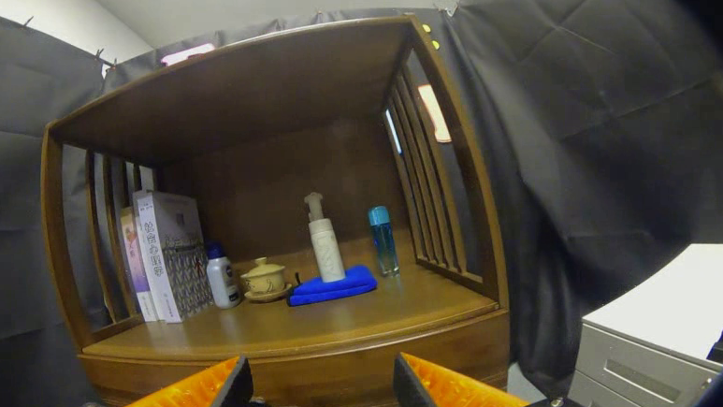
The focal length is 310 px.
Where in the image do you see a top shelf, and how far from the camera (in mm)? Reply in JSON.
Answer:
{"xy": [254, 82], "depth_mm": 403}

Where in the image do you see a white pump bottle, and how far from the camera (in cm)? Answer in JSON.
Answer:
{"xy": [325, 240], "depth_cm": 55.1}

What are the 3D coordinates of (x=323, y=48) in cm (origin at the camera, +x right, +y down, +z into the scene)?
(-4.2, -23.7, 35.6)

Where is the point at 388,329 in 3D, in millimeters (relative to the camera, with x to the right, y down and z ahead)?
(31, 144, 283)

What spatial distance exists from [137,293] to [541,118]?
1.282 m

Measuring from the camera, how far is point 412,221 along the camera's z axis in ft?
2.045

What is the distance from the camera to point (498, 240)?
0.268 m

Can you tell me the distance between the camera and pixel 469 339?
26.6 centimetres

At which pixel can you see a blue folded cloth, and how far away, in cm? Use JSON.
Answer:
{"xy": [332, 288], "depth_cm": 45.5}

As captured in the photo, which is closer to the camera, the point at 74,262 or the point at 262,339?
the point at 262,339

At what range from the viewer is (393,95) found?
516 millimetres

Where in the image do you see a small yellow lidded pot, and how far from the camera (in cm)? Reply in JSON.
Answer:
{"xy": [265, 279], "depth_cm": 48.9}

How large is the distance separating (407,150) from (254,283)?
1.225ft

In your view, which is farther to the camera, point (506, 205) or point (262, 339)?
point (506, 205)

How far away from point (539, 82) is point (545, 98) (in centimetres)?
7.6

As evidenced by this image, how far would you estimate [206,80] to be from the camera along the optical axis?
1.165 ft

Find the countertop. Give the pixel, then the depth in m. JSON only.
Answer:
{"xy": [292, 326], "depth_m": 0.341}

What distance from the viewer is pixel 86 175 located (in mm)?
364

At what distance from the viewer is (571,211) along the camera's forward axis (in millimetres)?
847

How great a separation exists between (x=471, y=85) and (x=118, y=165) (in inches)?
53.08

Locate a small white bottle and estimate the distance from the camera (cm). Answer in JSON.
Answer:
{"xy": [222, 276], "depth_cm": 48.2}

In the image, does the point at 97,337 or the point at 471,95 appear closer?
the point at 97,337

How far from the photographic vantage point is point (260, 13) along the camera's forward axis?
6.374 ft
